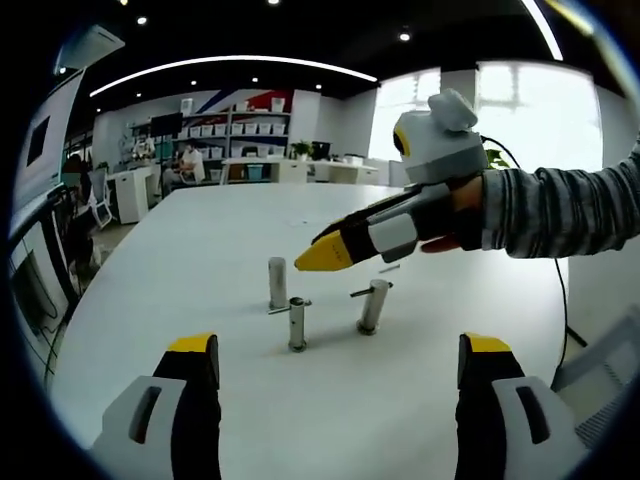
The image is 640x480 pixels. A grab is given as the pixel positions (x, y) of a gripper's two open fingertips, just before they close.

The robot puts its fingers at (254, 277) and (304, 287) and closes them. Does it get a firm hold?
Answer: Yes

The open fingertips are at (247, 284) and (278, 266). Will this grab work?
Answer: No

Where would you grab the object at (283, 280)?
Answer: [[263, 278], [294, 287]]

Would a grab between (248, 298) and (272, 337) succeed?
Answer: No

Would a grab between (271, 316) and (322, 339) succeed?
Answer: Yes

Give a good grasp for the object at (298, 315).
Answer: [[278, 325], [315, 326]]

